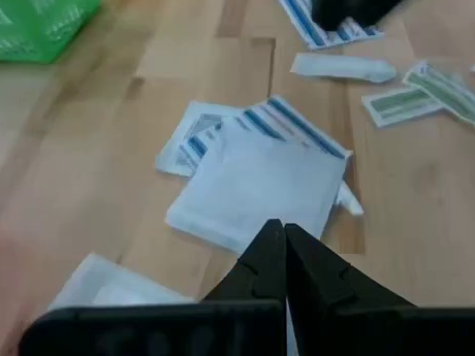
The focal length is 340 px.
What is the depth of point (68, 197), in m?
0.15
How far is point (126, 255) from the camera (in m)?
0.14
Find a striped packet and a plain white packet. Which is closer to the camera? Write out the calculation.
Striped packet: pixel (402, 104), depth: about 17.8 cm
Plain white packet: pixel (264, 179), depth: about 15.2 cm
Comparison: 15.2 < 17.8
Closer to the camera: plain white packet
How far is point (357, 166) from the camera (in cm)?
15.6
